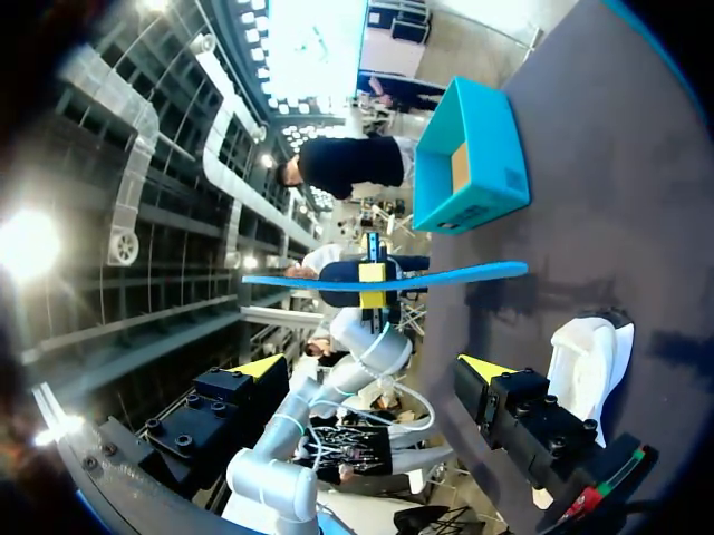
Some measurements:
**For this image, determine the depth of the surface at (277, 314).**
201.8 inches

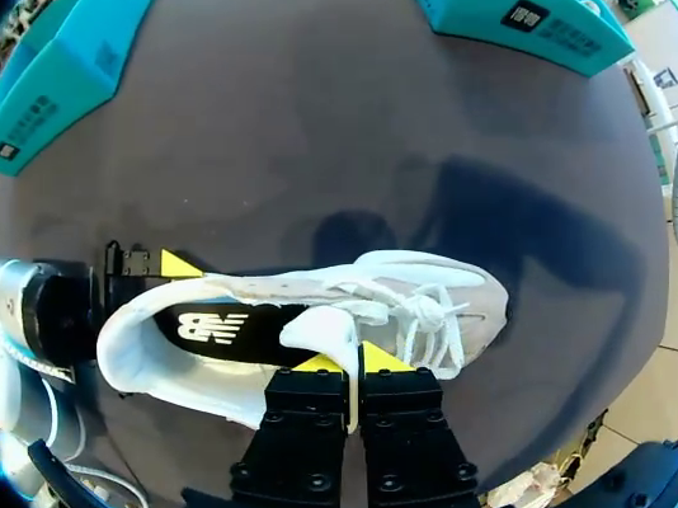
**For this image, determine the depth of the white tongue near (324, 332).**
4.4 inches

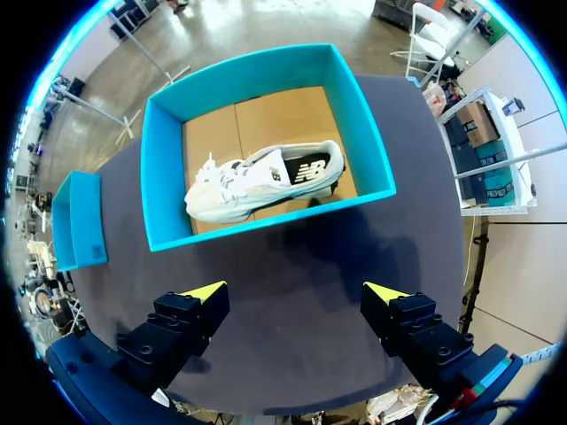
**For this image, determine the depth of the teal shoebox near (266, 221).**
8.7 inches

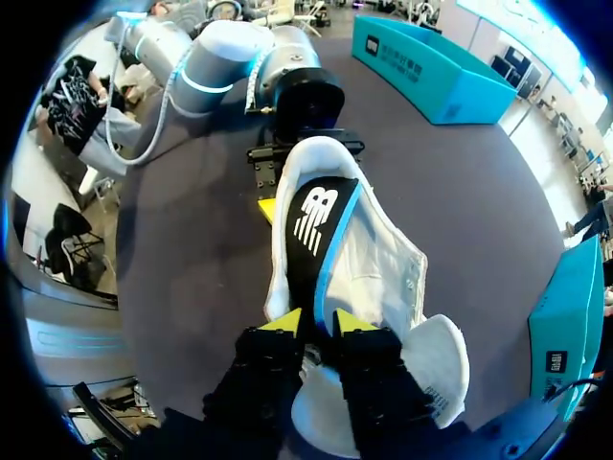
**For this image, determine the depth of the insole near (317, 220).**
4.9 inches

